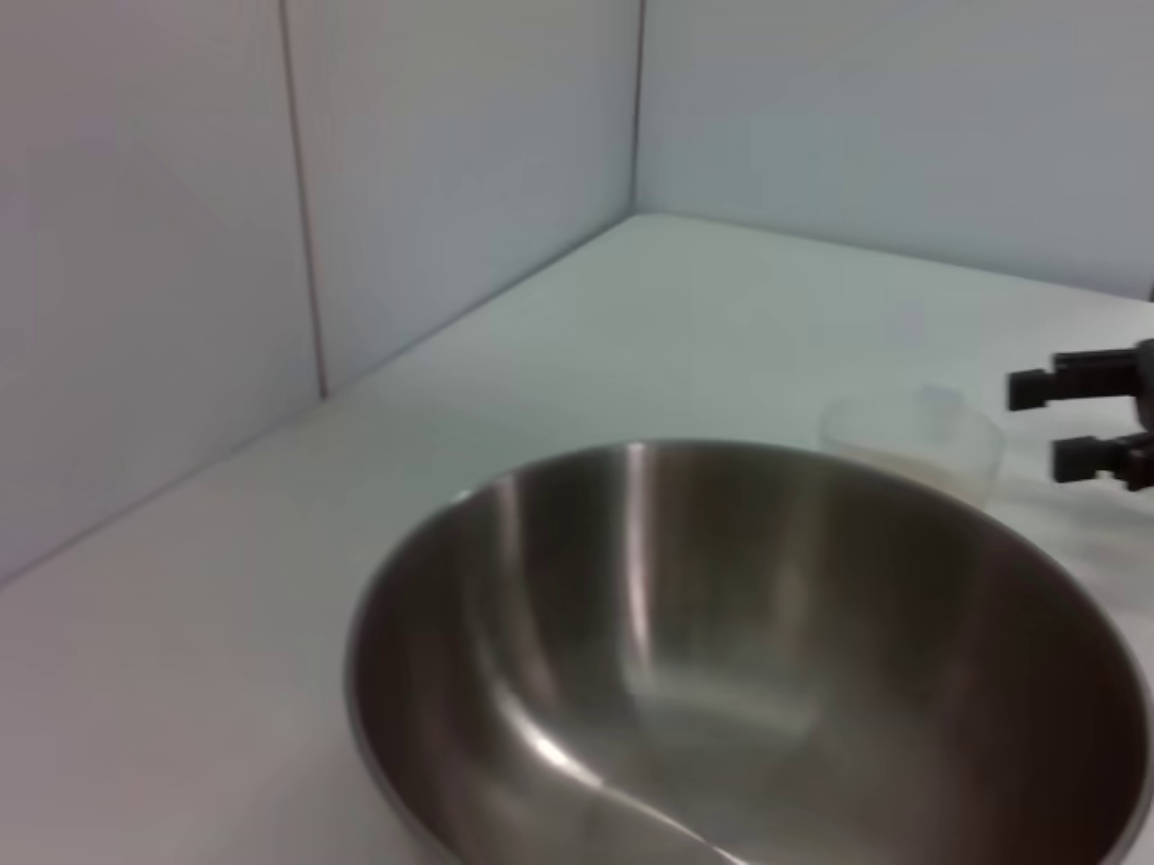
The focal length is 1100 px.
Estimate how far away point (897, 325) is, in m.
0.72
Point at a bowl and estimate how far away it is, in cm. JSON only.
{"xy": [671, 653], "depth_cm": 42.1}
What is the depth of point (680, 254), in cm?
82.6
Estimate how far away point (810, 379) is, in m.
0.65
